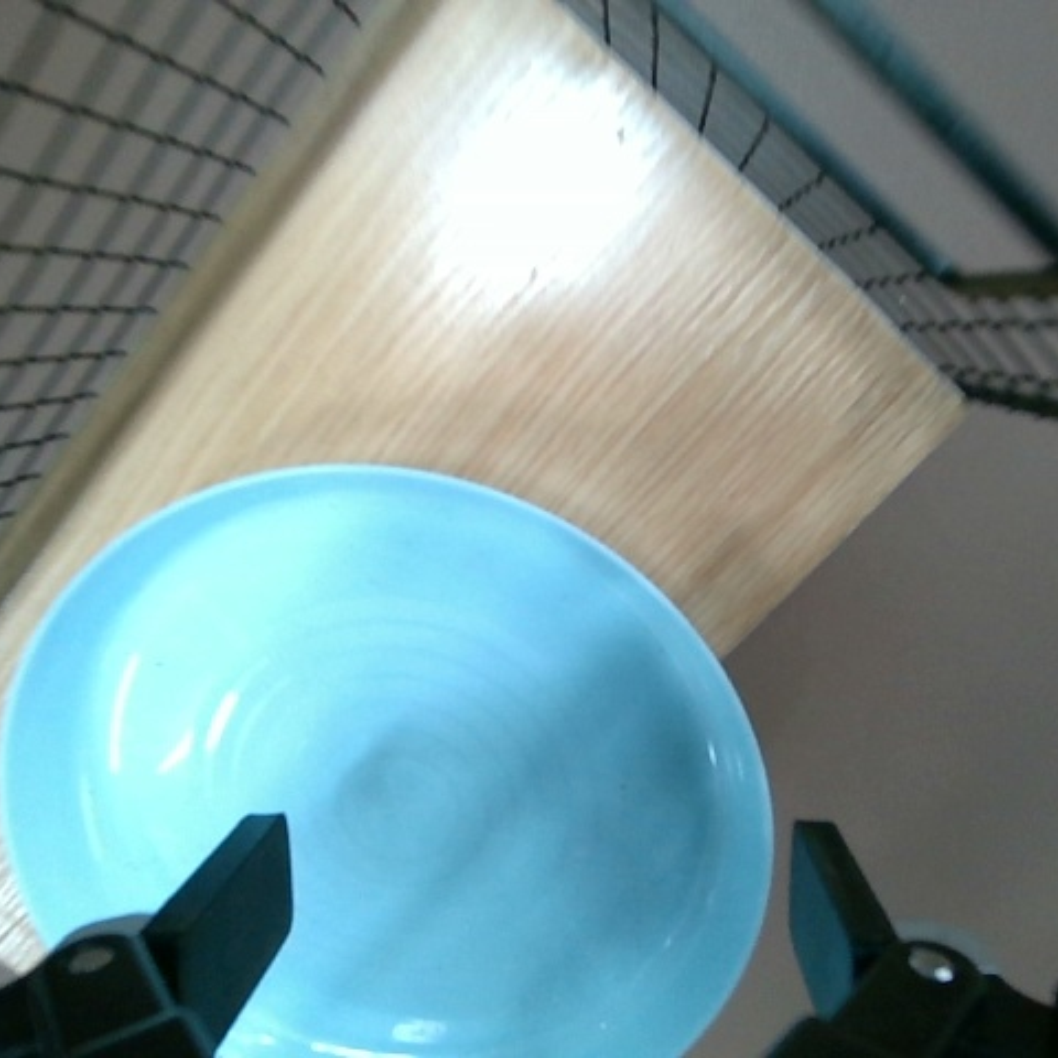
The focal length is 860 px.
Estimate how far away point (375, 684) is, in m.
0.20
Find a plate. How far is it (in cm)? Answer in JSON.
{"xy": [499, 743], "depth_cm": 20.5}
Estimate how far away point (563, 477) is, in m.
0.20
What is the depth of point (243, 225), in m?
0.19
